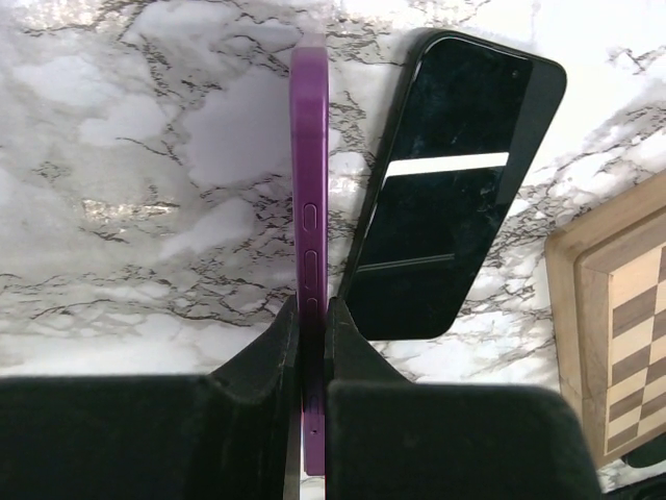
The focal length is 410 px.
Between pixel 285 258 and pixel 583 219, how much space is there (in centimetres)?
16.5

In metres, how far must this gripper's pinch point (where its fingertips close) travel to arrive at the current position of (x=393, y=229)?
0.06

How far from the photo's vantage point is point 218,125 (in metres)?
0.14

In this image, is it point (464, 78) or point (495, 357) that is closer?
point (464, 78)

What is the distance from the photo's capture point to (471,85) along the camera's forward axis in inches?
6.11

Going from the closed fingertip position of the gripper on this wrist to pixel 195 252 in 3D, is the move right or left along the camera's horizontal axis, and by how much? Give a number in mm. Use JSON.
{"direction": "left", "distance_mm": 52}

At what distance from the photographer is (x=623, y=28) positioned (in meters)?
0.17

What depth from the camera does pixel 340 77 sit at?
0.485 ft

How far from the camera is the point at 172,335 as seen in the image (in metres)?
0.19

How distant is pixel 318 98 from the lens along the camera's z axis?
8.7 cm

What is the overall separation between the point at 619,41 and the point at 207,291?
8.23 inches

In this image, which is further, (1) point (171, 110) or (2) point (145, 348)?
(2) point (145, 348)

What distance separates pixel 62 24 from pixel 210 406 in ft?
0.43

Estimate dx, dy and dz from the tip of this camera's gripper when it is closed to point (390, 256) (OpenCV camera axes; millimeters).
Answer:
(32, -18, 41)

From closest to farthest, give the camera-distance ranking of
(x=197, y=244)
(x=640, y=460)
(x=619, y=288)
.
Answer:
(x=197, y=244) < (x=619, y=288) < (x=640, y=460)

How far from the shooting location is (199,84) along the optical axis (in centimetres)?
13.5

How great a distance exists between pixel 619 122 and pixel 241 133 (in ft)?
0.60

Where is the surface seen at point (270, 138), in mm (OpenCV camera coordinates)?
(-25, -44, 152)

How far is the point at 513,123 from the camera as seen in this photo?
0.556ft

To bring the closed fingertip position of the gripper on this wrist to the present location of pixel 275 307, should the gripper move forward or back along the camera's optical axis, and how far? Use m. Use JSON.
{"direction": "forward", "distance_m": 0.046}

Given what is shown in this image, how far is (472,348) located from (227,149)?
0.640 feet

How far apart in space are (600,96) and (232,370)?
0.20m

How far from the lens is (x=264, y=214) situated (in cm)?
16.8

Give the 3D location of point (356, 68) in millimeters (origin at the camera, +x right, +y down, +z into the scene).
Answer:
(7, -68, 148)

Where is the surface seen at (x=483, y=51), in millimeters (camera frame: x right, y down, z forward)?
(54, -75, 149)

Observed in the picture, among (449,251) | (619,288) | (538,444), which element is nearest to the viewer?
(538,444)

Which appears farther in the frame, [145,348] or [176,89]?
[145,348]
